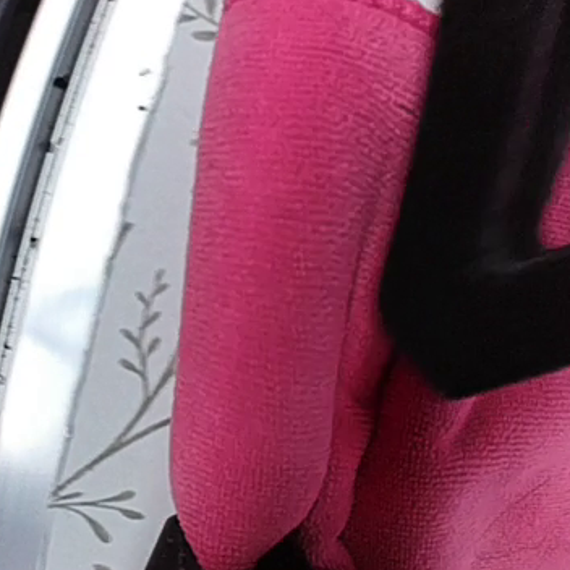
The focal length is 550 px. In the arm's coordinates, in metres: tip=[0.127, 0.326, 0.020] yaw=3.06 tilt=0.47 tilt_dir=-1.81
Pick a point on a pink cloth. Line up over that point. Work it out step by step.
Pink cloth: pixel (554, 509)
Where the gripper would land: (223, 506)
Error right in the image ≈ 0.073 m
Error up in the image ≈ -0.005 m
Image right, in the arm's axes = (cos(yaw), sin(yaw)) = (cos(3.06), sin(3.06)) = (-0.997, 0.082)
Image up, in the arm's axes = (-sin(yaw), cos(yaw)) = (-0.082, -0.997)
Move = error right × image right + error up × image up = 0.073 × (-0.997, 0.082) + (-0.005) × (-0.082, -0.997) = (-0.072, 0.011) m
Target = tip + move = (0.127, 0.326) + (-0.072, 0.011) = (0.055, 0.337) m
Distance to move = √((-0.072)² + 0.011²) = 0.073 m
Lined up to begin with (within 0.02 m)? 0.073 ≥ 0.02, so no
